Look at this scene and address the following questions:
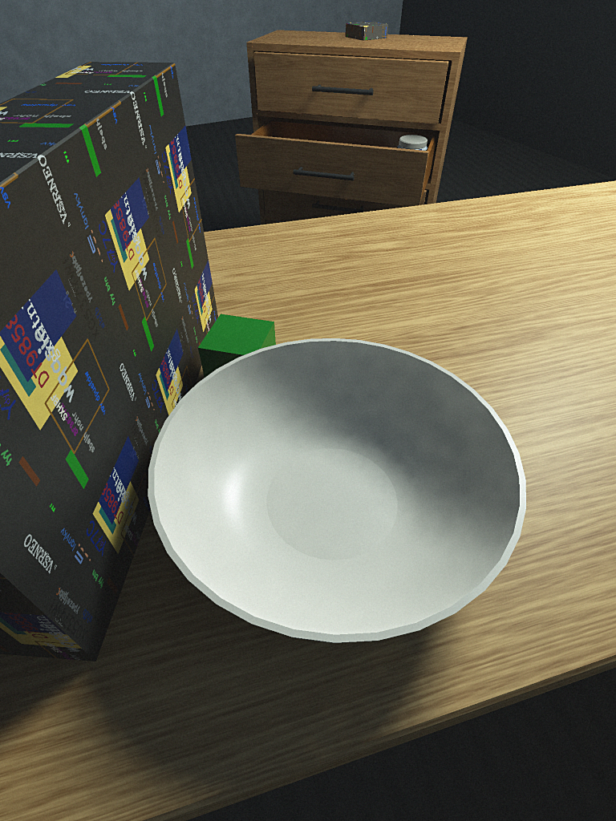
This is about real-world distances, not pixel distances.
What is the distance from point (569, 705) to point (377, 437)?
0.793 metres

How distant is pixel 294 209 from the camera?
1.423 meters

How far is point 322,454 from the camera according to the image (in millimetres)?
307

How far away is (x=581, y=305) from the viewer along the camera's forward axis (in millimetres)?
438

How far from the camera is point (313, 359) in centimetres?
32.1

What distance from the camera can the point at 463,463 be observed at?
0.909ft

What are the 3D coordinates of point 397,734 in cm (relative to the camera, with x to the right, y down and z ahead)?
(3.9, 14.3, 20.4)

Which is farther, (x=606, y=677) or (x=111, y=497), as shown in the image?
(x=606, y=677)

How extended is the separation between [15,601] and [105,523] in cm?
5.7

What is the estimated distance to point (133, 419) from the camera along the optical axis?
252 millimetres

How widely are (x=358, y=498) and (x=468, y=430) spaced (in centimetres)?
7.8

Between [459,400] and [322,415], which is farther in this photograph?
[322,415]

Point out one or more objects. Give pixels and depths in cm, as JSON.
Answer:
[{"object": "bowl", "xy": [337, 490], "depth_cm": 28.8}]

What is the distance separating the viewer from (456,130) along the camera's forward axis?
313.9 cm

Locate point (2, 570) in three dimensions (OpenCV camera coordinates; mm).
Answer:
(-103, 54, 155)

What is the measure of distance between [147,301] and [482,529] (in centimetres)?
22.2

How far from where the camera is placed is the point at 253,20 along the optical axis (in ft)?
9.940

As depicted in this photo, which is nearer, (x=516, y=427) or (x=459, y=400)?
(x=459, y=400)
